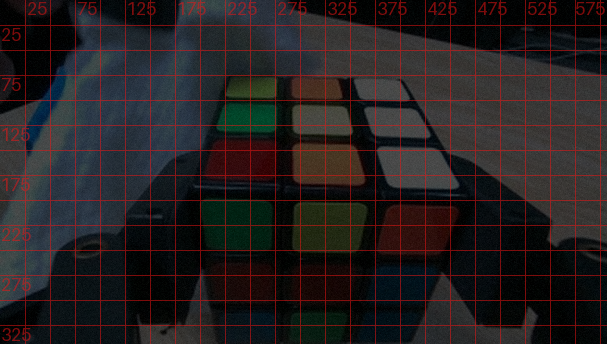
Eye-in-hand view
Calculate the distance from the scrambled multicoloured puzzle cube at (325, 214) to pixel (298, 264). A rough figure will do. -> 14 millimetres
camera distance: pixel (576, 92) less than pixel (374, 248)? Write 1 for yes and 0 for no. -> 0
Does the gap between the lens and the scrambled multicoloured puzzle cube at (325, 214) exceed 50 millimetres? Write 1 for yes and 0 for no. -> 1
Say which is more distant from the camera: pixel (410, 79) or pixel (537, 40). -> pixel (537, 40)
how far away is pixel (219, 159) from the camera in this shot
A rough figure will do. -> 71 millimetres
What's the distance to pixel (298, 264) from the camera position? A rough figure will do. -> 76 millimetres
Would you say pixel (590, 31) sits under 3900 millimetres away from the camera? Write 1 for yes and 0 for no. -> 1
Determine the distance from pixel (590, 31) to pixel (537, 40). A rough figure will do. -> 193 millimetres
